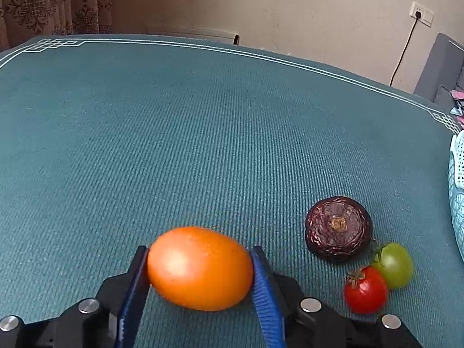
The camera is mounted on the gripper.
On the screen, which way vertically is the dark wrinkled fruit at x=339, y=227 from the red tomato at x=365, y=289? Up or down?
Up.
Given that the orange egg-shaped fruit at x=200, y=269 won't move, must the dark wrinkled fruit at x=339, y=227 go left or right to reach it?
Left.
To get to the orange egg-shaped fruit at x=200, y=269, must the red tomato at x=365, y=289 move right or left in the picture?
Left.
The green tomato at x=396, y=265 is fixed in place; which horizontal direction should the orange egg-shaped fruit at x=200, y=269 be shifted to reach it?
Right.
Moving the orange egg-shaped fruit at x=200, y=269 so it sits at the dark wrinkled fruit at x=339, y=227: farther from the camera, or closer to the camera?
Farther.
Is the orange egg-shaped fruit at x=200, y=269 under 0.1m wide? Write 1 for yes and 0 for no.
1
